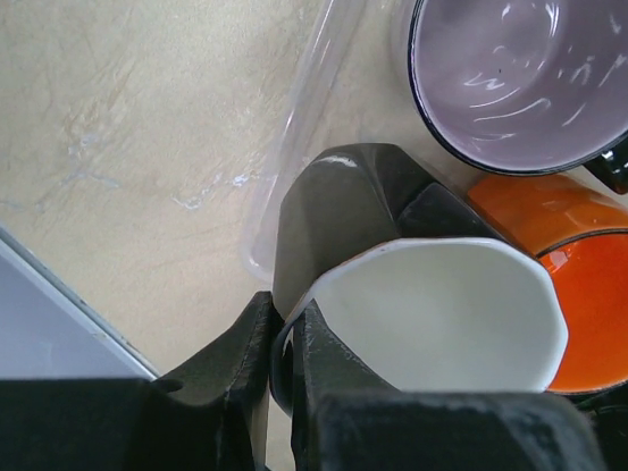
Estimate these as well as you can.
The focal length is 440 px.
As the crow flies, the orange-red cup at [610, 293] to the mauve-grey cup at [532, 55] is 12.7 centimetres.
The depth of the mauve-grey cup at [532, 55] is 21.5 centimetres.
Point [164, 318] is more remote from the camera than point [536, 39] by 8.6 centimetres.
The z-distance from the camera to the orange-red cup at [610, 293] is 22.6 centimetres.
